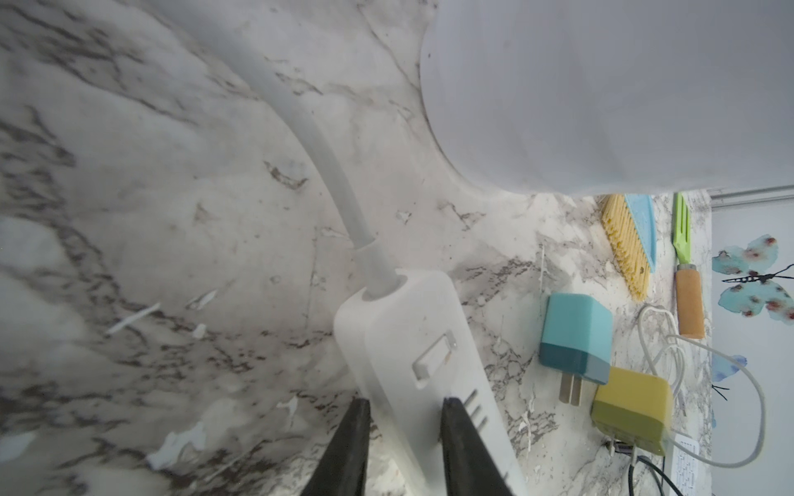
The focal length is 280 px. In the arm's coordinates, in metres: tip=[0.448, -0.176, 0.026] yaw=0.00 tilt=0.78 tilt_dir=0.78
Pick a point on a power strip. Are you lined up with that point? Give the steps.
Power strip: pixel (412, 326)
Where the gripper would land if lowered straight down: (401, 409)
Error right in the picture ≈ -0.004 m
Error up in the picture ≈ 0.029 m
Picture right, in the arm's axes = (cos(yaw), sin(yaw)) = (cos(0.00), sin(0.00)) = (1.000, 0.000)
Picture up, in the arm's axes = (-sin(yaw), cos(yaw)) = (0.000, 1.000)
Move = error right × picture right + error up × picture up = -0.004 × (1.000, 0.000) + 0.029 × (0.000, 1.000) = (-0.004, 0.029) m
Target = tip + move = (0.448, -0.176) + (-0.004, 0.029) = (0.444, -0.147) m
Length of the move = √((-0.004)² + 0.029²) = 0.029 m
Lined up (within 0.02 m)? 0.029 ≥ 0.02, so no
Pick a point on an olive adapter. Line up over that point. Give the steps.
Olive adapter: pixel (631, 412)
Where the gripper would land if lowered straight down: (401, 409)
Error right in the picture ≈ 0.200 m
Error up in the picture ≈ -0.054 m
Picture right, in the arm's axes = (cos(yaw), sin(yaw)) = (cos(0.00), sin(0.00)) = (1.000, 0.000)
Picture up, in the arm's axes = (-sin(yaw), cos(yaw)) = (0.000, 1.000)
Move = error right × picture right + error up × picture up = 0.200 × (1.000, 0.000) + (-0.054) × (0.000, 1.000) = (0.200, -0.054) m
Target = tip + move = (0.448, -0.176) + (0.200, -0.054) = (0.648, -0.230) m
Length of the move = √(0.200² + (-0.054)²) = 0.207 m
Lined up already (within 0.02 m)? 0.207 ≥ 0.02, so no
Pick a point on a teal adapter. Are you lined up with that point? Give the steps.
Teal adapter: pixel (576, 334)
Where the gripper would land if lowered straight down: (401, 409)
Error right in the picture ≈ 0.123 m
Error up in the picture ≈ 0.009 m
Picture right, in the arm's axes = (cos(yaw), sin(yaw)) = (cos(0.00), sin(0.00)) = (1.000, 0.000)
Picture up, in the arm's axes = (-sin(yaw), cos(yaw)) = (0.000, 1.000)
Move = error right × picture right + error up × picture up = 0.123 × (1.000, 0.000) + 0.009 × (0.000, 1.000) = (0.123, 0.009) m
Target = tip + move = (0.448, -0.176) + (0.123, 0.009) = (0.571, -0.167) m
Length of the move = √(0.123² + 0.009²) = 0.123 m
Lined up (within 0.02 m)? 0.123 ≥ 0.02, so no
